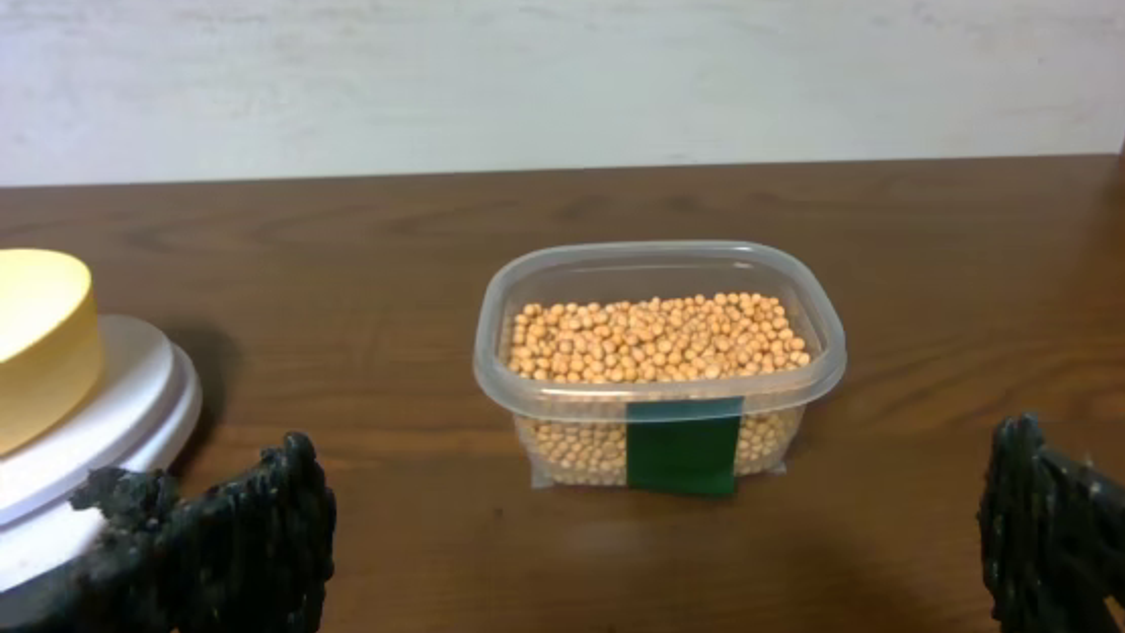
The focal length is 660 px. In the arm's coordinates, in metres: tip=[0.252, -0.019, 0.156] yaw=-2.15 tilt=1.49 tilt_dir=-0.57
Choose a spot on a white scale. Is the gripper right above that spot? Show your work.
White scale: at (128, 429)
Spot straight below the gripper: below the picture
Error right in the picture ~ -0.226 m
Error up in the picture ~ 0.145 m
Picture right, in the arm's axes = (cos(yaw), sin(yaw)) = (cos(-2.15), sin(-2.15)) = (-0.547, -0.837)
Picture up, in the arm's axes = (-sin(yaw), cos(yaw)) = (0.837, -0.547)
Move = error right * picture right + error up * picture up = -0.226 * (-0.547, -0.837) + 0.145 * (0.837, -0.547) = (0.245, 0.110) m
New position = tip + move = (0.252, -0.019) + (0.245, 0.110) = (0.497, 0.091) m
Distance to move = sqrt(0.245**2 + 0.110**2) = 0.269 m
Lined up (within 0.02 m)? 0.269 >= 0.02, so no
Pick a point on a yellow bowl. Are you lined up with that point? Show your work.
Yellow bowl: at (51, 347)
Spot straight below the gripper: below the picture
Error right in the picture ~ -0.243 m
Error up in the picture ~ 0.147 m
Picture right, in the arm's axes = (cos(yaw), sin(yaw)) = (cos(-2.15), sin(-2.15)) = (-0.547, -0.837)
Picture up, in the arm's axes = (-sin(yaw), cos(yaw)) = (0.837, -0.547)
Move = error right * picture right + error up * picture up = -0.243 * (-0.547, -0.837) + 0.147 * (0.837, -0.547) = (0.256, 0.123) m
New position = tip + move = (0.252, -0.019) + (0.256, 0.123) = (0.508, 0.104) m
Distance to move = sqrt(0.256**2 + 0.123**2) = 0.284 m
Lined up (within 0.02 m)? 0.284 >= 0.02, so no
